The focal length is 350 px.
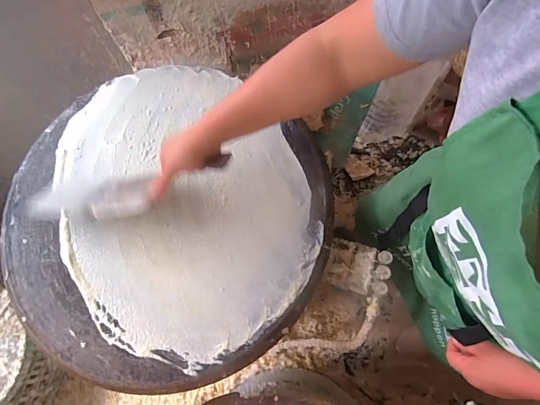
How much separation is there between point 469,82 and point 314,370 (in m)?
1.190

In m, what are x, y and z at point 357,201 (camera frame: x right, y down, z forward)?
(0.356, -0.003, 1.436)

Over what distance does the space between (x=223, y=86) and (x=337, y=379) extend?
41.60 inches

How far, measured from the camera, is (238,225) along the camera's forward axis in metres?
0.634

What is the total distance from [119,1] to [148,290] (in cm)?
65.0

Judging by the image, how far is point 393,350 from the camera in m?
1.279

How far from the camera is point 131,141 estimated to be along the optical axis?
2.317 ft

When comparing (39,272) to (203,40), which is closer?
(39,272)

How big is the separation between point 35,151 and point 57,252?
0.242 metres

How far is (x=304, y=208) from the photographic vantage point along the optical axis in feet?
2.111

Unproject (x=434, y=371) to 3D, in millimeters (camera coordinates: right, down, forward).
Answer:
(583, 598, 1259)

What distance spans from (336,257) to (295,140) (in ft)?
0.807

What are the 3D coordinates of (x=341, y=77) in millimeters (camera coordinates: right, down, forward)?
(79, -139, 388)

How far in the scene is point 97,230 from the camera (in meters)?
0.651

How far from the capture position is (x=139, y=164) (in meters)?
0.685

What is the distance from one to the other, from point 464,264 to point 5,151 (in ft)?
4.453

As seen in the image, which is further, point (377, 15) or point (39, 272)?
point (39, 272)

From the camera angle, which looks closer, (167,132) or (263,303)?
(263,303)

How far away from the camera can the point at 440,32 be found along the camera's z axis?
274 mm

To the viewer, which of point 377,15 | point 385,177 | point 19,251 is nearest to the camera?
point 377,15

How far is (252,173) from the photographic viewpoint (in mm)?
668

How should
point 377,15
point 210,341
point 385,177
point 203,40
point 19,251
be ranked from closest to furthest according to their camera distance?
1. point 377,15
2. point 210,341
3. point 19,251
4. point 203,40
5. point 385,177

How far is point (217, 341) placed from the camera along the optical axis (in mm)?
588
